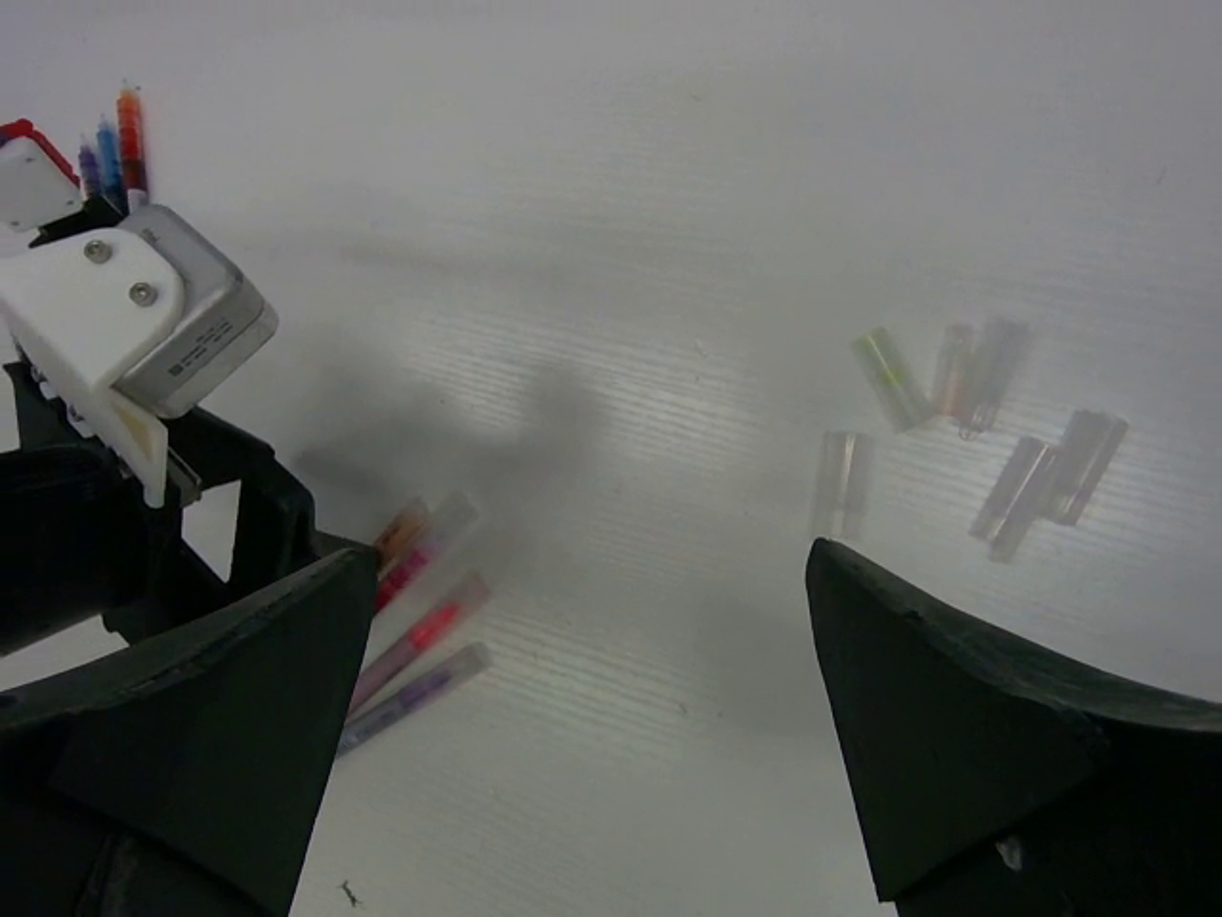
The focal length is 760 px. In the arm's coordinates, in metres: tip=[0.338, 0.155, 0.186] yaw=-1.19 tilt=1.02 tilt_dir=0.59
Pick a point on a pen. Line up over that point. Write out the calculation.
Pen: pixel (461, 667)
Spot straight below the gripper: (729, 553)
Error right in the image ≈ -0.120 m
Error up in the image ≈ -0.049 m
Image right, in the arm's axes = (cos(yaw), sin(yaw)) = (cos(-1.19), sin(-1.19)) = (0.372, -0.928)
Image up, in the arm's axes = (-sin(yaw), cos(yaw)) = (0.928, 0.372)
Move = error right · image right + error up · image up = -0.120 · (0.372, -0.928) + (-0.049) · (0.928, 0.372) = (-0.090, 0.093) m
Target = tip + move = (0.338, 0.155) + (-0.090, 0.093) = (0.248, 0.248) m
Distance to move = √((-0.090)² + 0.093²) = 0.129 m
Lined up before the move (within 0.02 m)? 0.129 ≥ 0.02, so no
